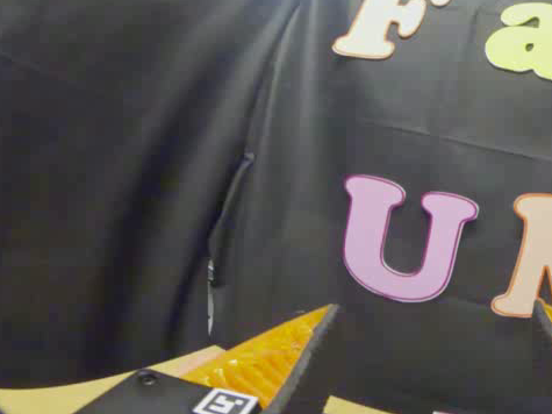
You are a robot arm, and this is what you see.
What distance separates pixel (417, 320) from the camera (cm)? Round it. Write numbers in words.
Answer:
eighty-two centimetres
Estimate the camera's range to pixel (396, 219). Measure in cm. Round it. Write numbers in words.
Answer:
eighty-eight centimetres
distance camera pixel (144, 8)
Measure in cm. Round it. Write numbers in words.
Answer:
seventy-five centimetres
Quick sanity check: pixel (335, 47) more than 200 centimetres out from the camera? Reply YES or NO.
Answer:
NO
Pixel (180, 213) — depth (cm)? Round it. Write numbers in words.
Answer:
ninety-nine centimetres
How far would I have to move to get from pixel (144, 8) to pixel (370, 379) in a straight line (cm)? Round it. Write numbers in words.
Answer:
one hundred fifteen centimetres
